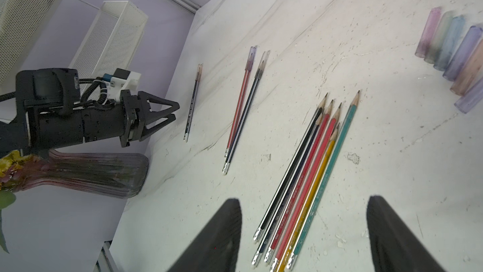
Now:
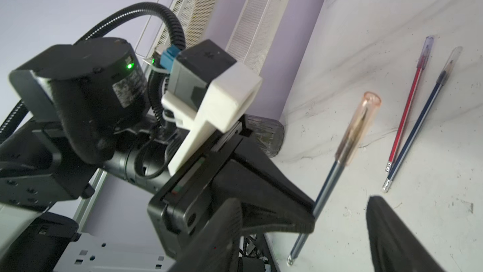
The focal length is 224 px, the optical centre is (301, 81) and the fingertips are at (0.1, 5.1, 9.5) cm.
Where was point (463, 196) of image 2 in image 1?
[266, 151]
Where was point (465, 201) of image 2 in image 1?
[267, 154]
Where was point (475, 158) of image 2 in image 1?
[272, 122]
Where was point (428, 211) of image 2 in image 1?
[249, 173]
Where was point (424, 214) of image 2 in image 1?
[247, 177]
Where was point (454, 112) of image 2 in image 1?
[264, 96]
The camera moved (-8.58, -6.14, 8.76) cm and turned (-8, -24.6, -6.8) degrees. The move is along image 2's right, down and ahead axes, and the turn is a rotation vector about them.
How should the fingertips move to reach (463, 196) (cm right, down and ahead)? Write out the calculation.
In image 1: (266, 151)
Lens distortion: small
Corrected for the turn = (266, 151) rotated by (8, 24.6, 6.8) degrees = (357, 120)
Disparity in x = 357 − 463 = -106 px
Pixels from centre = 357 − 301 = 56 px
Depth = (focal length × move right − pixels from centre × move ahead) ÷ disparity = (224 × (-8.58) − 56 × 8.76) ÷ (-106) = (-1921.92 − 490.56) ÷ (-106) = -2412.48 ÷ (-106) = 22.8 cm
Right of the camera ≈ 16.6 cm
Down from the camera ≈ 10.9 cm
Offset = (right, down, depth) − fingertips = (16.6, 10.9, 22.8) − (0.1, 5.1, 9.5) = (16.5, 5.8, 13.3) cm
Would the fingertips close on that exact spot? no
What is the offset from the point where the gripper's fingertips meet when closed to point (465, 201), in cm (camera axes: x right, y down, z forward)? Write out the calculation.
In image 1: (267, 154)
Lens distortion: small
Corrected for the turn = (267, 154) rotated by (8, 24.6, 6.8) degrees = (358, 123)
Disparity in x = 358 − 465 = -107 px
Pixels from centre = 358 − 301 = 57 px
Depth = (focal length × move right − pixels from centre × move ahead) ÷ disparity = (224 × (-8.58) − 57 × 8.76) ÷ (-107) = (-1921.92 − 499.32) ÷ (-107) = -2421.24 ÷ (-107) = 22.6 cm
Right of the camera ≈ 16.6 cm
Down from the camera ≈ 11.3 cm
Offset = (right, down, depth) − fingertips = (16.6, 11.3, 22.6) − (0.1, 5.1, 9.5) = (16.5, 6.2, 13.1) cm
Would the fingertips close on that exact spot? no
